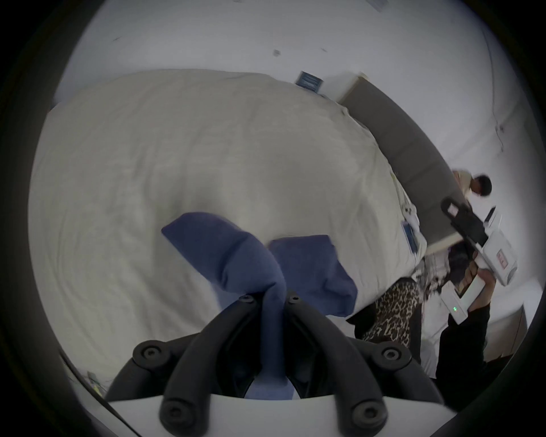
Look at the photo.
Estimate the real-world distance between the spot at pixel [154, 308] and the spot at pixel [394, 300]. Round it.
62 centimetres.
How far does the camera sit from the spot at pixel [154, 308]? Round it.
18 centimetres.
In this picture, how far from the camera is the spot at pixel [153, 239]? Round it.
22 centimetres.
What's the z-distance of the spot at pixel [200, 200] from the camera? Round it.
28 centimetres.
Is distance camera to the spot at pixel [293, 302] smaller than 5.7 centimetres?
No.
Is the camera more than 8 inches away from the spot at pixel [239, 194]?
Yes.
